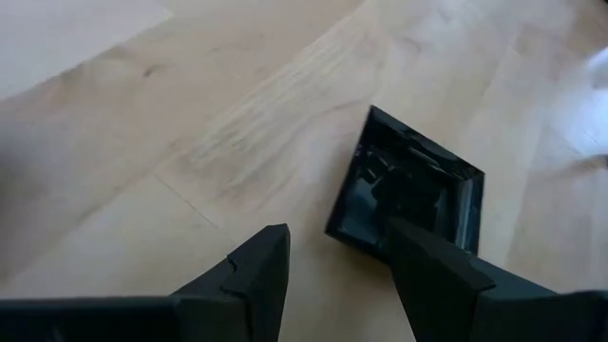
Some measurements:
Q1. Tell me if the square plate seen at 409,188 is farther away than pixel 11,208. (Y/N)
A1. Y

